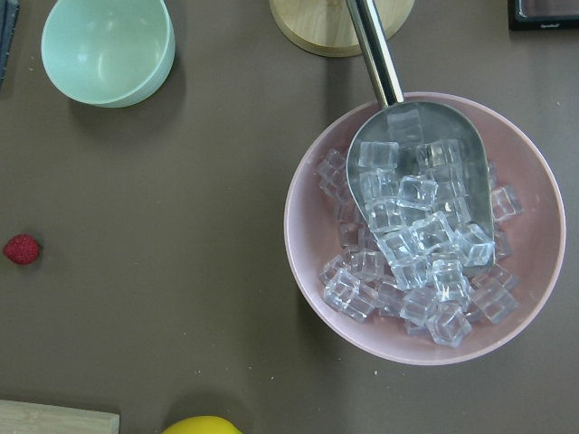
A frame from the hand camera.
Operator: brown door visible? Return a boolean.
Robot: false
Operator: distance camera the strawberry
Round it. If something is missing from the image, reply N/A.
Robot: Looks like 17 inches.
Operator: Tell me the distance from the viewpoint to the spot at pixel 169,210. Round it.
Robot: About 17 inches from the camera.
Operator: What distance is there between the spot at pixel 172,364 and the spot at pixel 551,44? Round it.
Robot: Somewhere around 19 inches.
